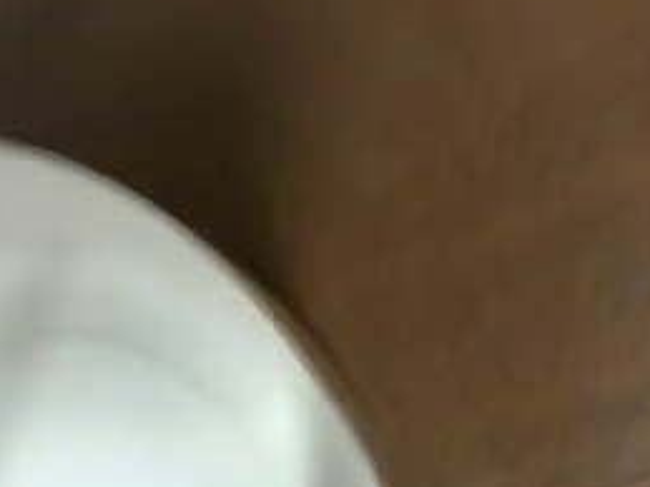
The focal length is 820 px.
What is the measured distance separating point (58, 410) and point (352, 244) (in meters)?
0.09

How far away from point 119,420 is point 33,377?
0.03 meters

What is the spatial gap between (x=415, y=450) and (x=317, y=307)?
0.04m

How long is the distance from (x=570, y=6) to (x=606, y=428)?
0.09 metres

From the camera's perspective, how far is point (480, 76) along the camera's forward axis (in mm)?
183

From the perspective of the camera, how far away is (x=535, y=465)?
179 mm

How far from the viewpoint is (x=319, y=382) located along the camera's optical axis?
0.20 metres

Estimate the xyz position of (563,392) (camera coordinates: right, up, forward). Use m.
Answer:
(0.054, -0.034, 0.177)

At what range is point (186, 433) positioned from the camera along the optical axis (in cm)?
20.8

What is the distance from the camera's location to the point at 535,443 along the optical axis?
0.589 ft

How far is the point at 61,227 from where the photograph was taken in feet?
0.71

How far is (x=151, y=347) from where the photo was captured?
0.689ft

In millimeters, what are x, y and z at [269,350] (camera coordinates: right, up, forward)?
(-13, -26, 199)

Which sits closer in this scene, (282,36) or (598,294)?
(598,294)

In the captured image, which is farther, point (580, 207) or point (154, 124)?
point (154, 124)

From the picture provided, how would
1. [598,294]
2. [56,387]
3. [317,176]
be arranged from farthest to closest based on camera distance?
[56,387]
[317,176]
[598,294]

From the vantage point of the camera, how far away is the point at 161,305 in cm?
20.7

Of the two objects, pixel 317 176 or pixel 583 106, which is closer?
pixel 583 106

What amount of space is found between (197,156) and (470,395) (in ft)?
0.29

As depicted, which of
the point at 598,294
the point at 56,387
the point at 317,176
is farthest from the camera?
the point at 56,387

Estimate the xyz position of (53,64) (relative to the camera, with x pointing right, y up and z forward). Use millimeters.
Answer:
(-68, 45, 219)

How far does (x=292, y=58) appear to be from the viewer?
19.8 cm
